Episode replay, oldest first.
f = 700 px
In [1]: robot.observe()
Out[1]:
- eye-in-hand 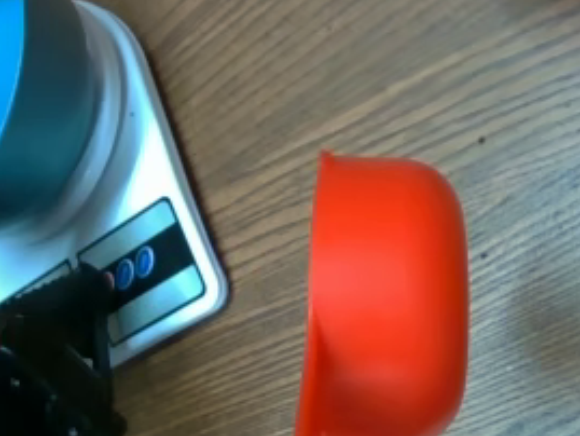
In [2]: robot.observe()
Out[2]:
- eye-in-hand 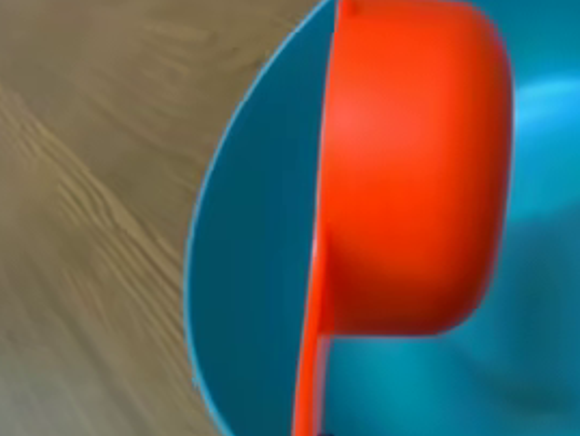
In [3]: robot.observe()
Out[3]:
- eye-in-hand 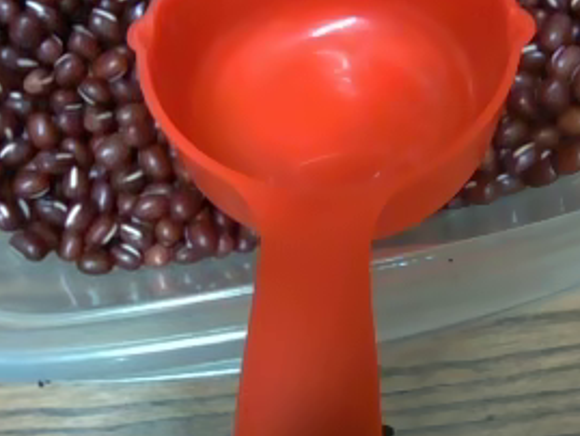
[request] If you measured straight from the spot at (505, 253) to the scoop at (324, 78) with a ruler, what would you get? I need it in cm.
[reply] My estimate is 4.9 cm.
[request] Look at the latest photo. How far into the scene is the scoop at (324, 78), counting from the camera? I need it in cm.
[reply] That's 13.1 cm.
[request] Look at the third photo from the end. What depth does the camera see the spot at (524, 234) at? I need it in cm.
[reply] Its depth is about 29.0 cm.
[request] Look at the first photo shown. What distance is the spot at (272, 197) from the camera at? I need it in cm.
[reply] Looks like 35.6 cm.
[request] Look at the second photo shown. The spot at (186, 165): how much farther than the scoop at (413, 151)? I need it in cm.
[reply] 31.6 cm farther.
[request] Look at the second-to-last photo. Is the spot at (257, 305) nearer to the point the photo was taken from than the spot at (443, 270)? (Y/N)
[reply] N
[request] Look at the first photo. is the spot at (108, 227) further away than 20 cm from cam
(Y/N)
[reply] Y
